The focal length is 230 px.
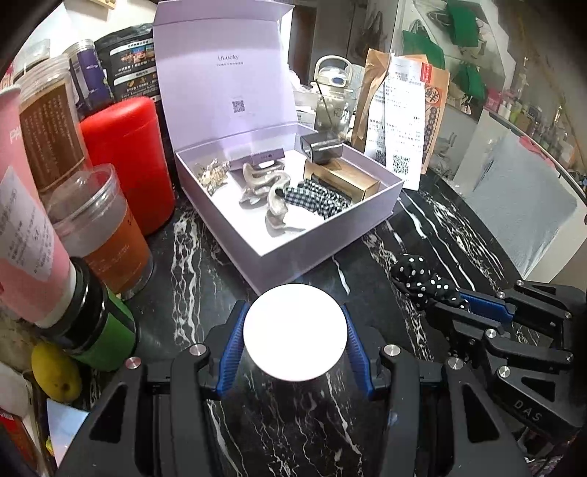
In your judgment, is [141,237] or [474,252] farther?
[474,252]

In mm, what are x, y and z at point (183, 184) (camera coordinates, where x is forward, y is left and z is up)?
(280, 153, 89)

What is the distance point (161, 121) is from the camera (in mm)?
243

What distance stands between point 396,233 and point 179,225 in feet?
0.901

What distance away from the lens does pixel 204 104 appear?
25.3 centimetres

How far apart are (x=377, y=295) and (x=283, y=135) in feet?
0.986

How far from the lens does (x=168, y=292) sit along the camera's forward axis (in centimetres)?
19.0

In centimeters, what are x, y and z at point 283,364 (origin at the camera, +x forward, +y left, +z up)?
(8.9, 0.4, -5.1)

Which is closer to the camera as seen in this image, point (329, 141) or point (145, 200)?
point (145, 200)

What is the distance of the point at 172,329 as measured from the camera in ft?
0.547

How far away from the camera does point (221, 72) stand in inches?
9.65

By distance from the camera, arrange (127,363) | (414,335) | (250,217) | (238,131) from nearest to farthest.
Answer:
(127,363)
(414,335)
(250,217)
(238,131)

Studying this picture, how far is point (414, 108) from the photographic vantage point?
0.957 feet

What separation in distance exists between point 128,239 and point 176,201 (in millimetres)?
134

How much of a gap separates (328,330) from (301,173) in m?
0.285

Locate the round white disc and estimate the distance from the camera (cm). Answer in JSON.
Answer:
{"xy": [295, 332], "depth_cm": 9.8}

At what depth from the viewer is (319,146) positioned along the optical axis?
0.263 m

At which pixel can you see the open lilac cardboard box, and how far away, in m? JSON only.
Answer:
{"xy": [312, 253], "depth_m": 0.205}

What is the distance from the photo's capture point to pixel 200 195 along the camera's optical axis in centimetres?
21.7
